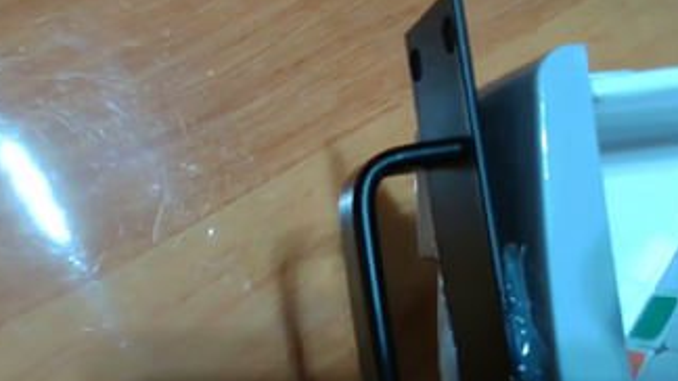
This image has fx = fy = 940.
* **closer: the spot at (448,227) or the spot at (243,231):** the spot at (448,227)
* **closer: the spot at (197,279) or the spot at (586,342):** the spot at (586,342)
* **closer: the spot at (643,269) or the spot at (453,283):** the spot at (453,283)
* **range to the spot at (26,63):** 36 cm
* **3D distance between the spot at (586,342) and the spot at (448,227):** 4 cm
